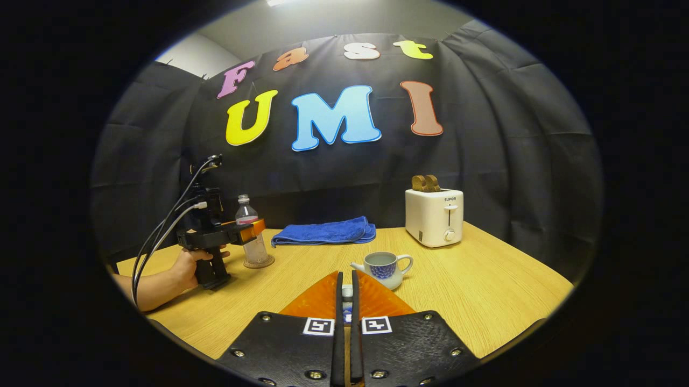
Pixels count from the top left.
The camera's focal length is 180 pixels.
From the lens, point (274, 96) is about 63.5 centimetres away.
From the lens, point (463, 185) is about 58.6 centimetres away.
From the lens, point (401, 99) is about 58.1 centimetres away.
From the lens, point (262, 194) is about 68.0 centimetres away.
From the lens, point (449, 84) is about 53.2 centimetres away.
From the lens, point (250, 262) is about 37.9 centimetres away.
